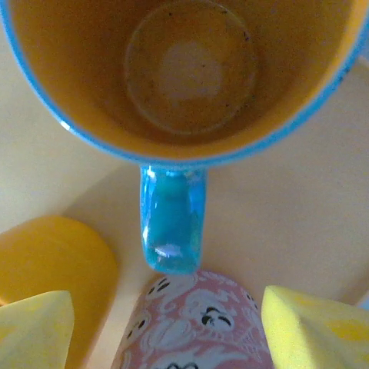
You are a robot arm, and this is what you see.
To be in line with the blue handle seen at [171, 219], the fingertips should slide 0.1 centimeters to the right.
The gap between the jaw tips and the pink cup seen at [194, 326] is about 4.6 centimeters.
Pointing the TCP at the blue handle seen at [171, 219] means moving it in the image up.
